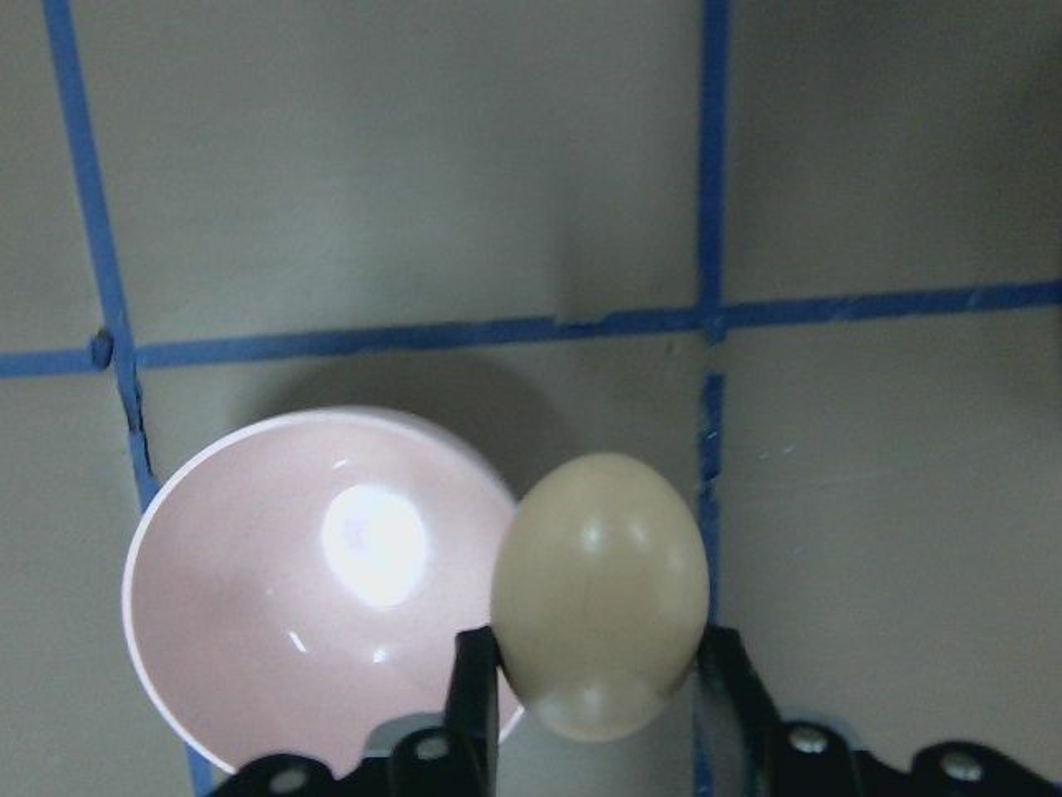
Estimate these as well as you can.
Operator: Hit the pink bowl located at (307,565) sideways toward the nearest side edge of the frame. Which way is that, left or right?
Options: left | right
Robot: left
Operator: After a vertical flip of this frame, where would the pink bowl located at (307,565) appear: right or left?
Options: right | left
Robot: left
